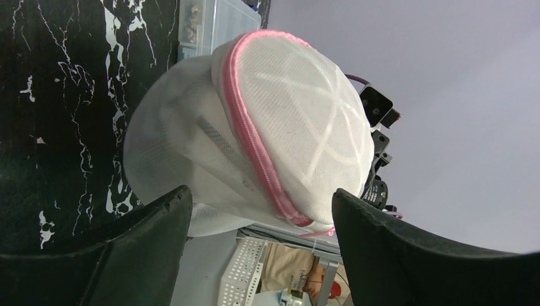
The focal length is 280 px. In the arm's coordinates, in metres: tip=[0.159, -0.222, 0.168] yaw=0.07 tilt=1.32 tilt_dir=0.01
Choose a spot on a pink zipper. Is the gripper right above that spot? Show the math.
Pink zipper: pixel (255, 146)
Spot straight below the gripper: (22, 133)
Error right in the image: about 0.012 m
Error up in the image: about 0.019 m, ignoring height (the point only appears below the landing spot because of the viewpoint)
Image right, in the arm's axes = (cos(yaw), sin(yaw)) = (cos(0.07), sin(0.07)) = (0.998, 0.070)
Image up, in the arm's axes = (-sin(yaw), cos(yaw)) = (-0.070, 0.998)
Move = error right * image right + error up * image up = 0.012 * (0.998, 0.070) + 0.019 * (-0.070, 0.998) = (0.011, 0.020) m
New position = tip + move = (0.159, -0.222) + (0.011, 0.020) = (0.170, -0.202) m
Distance to move = sqrt(0.011^2 + 0.020^2) = 0.023 m
Lined up (within 0.02 m)? 0.023 >= 0.02, so no
